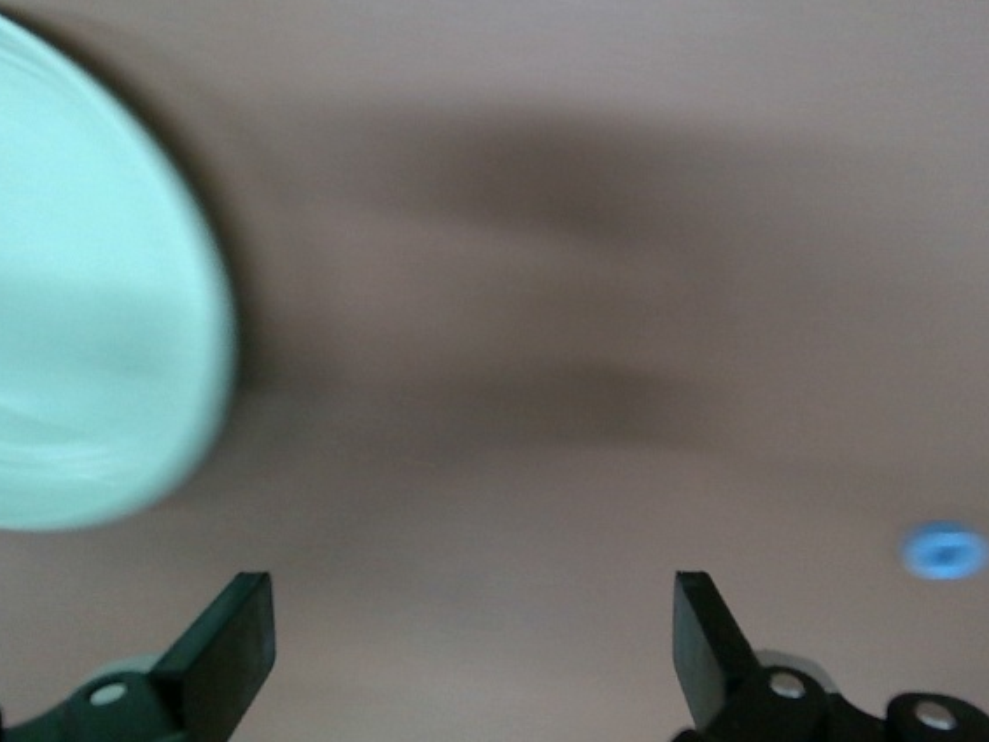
how far to strafe and how far to raise or lower to aim at the green plate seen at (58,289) -> Left: 0.160 m and up: 0.069 m
If we only count the gripper's forward direction, how far is the green plate from the fingertips? -> 0.091 m
